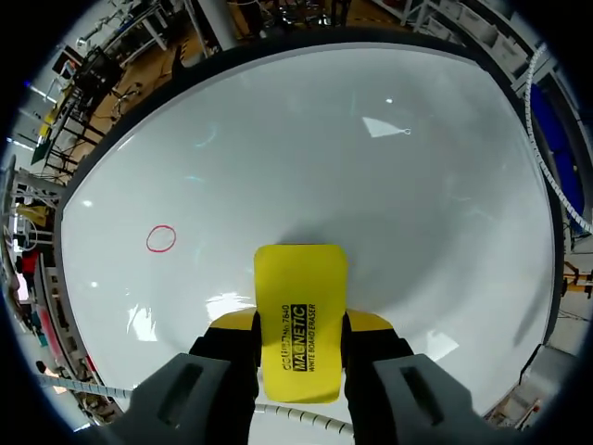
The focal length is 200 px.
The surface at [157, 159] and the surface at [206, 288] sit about 131 millimeters from each other.
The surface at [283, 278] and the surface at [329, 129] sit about 110 millimeters from each other.
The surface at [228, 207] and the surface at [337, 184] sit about 78 millimeters from each other.
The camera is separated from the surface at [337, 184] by 128 millimeters.
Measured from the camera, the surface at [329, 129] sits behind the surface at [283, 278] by 41 millimeters.
